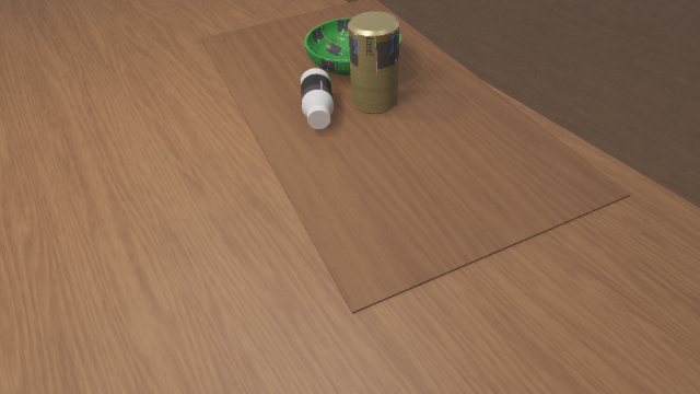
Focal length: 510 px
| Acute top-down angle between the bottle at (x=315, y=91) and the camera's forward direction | 3 deg |
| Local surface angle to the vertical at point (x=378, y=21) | 90 deg |
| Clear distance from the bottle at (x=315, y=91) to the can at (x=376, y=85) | 2.7cm |
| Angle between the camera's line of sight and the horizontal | 43 deg |
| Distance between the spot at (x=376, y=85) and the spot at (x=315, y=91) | 8.2cm |
